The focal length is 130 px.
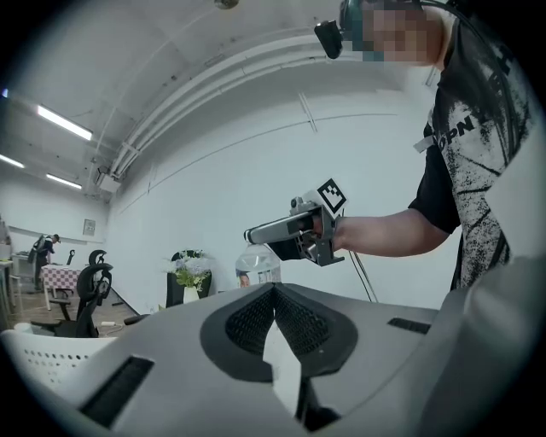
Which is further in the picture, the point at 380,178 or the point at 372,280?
the point at 380,178

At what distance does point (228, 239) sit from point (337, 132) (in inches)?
50.53

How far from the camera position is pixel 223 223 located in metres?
1.053

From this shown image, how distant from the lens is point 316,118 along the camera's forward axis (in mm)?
972

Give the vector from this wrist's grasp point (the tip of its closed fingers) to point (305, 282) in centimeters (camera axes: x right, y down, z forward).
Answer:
(21.3, 37.0, 69.3)

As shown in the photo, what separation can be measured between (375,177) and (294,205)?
917mm

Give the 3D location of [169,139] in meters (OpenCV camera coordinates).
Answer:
(-1.849, -1.440, 1.709)

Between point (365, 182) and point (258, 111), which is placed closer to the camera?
point (365, 182)

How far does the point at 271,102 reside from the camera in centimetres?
115.2

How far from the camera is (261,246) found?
0.209m

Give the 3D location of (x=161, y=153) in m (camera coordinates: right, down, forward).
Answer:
(-1.957, -1.179, 1.698)

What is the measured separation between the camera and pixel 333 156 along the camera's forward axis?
2.898 ft

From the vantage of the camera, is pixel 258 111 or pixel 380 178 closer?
pixel 380 178

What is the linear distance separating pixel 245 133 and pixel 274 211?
35.48 inches

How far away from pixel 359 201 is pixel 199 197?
1406 millimetres

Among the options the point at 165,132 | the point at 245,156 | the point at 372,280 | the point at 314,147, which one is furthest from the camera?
the point at 165,132

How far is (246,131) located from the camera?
1.163 metres

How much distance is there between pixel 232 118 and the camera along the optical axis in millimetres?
1275

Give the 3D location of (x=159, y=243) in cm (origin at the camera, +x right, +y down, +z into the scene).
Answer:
(-142.2, 29.9, 130.5)

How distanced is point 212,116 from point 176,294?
85.76 inches

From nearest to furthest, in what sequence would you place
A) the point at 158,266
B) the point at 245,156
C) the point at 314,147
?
the point at 314,147, the point at 245,156, the point at 158,266

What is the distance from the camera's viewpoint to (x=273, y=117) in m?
1.102

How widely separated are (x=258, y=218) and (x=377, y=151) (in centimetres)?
109.9

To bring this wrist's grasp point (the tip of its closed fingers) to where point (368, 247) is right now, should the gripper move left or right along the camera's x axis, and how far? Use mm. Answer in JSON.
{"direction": "right", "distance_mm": 181}

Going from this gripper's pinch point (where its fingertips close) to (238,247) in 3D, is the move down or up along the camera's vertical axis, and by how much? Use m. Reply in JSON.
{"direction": "down", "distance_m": 0.166}

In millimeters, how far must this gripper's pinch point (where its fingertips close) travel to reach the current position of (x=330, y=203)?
160

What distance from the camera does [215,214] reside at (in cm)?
109.6
